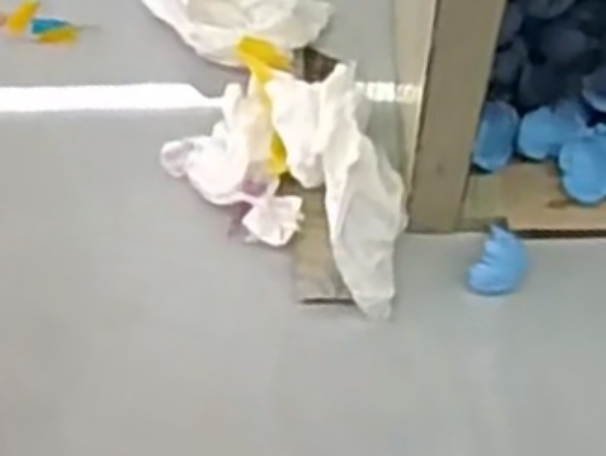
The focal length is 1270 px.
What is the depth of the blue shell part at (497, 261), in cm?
48.0
